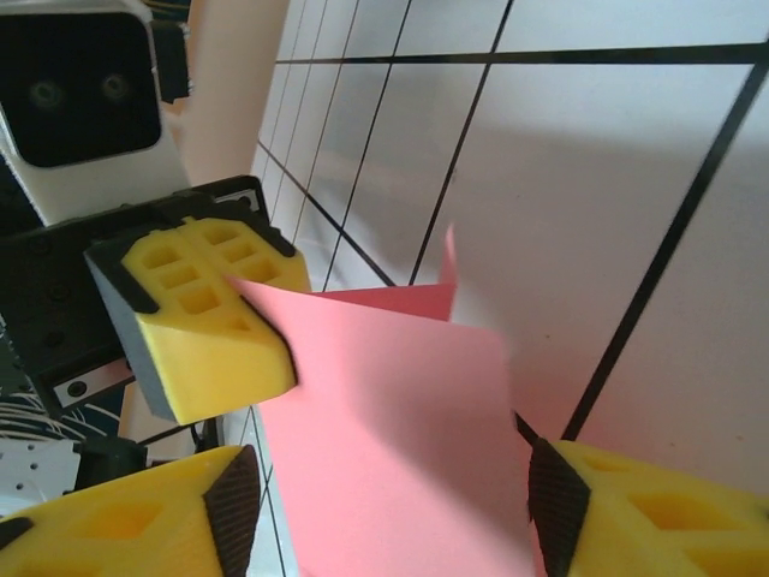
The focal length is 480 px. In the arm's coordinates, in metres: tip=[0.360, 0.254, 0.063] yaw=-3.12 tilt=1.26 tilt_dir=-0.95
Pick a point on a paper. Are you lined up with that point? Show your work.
Paper: pixel (385, 397)
Where the gripper would land if it went straight down: (424, 470)
Gap right in the picture ≈ -0.002 m
Gap up in the picture ≈ 0.014 m
Picture right, in the arm's axes = (cos(yaw), sin(yaw)) = (cos(-3.12), sin(-3.12)) = (-1.000, -0.022)
Picture up, in the arm's axes = (-sin(yaw), cos(yaw)) = (0.022, -1.000)
Move = gap right · picture right + gap up · picture up = -0.002 · (-1.000, -0.022) + 0.014 · (0.022, -1.000) = (0.002, -0.014) m
Goal = tip + move = (0.360, 0.254) + (0.002, -0.014) = (0.362, 0.240) m
Distance to move = √(0.002² + (-0.014)²) = 0.014 m
Lined up (within 0.02 m)? 0.014 < 0.02, so yes
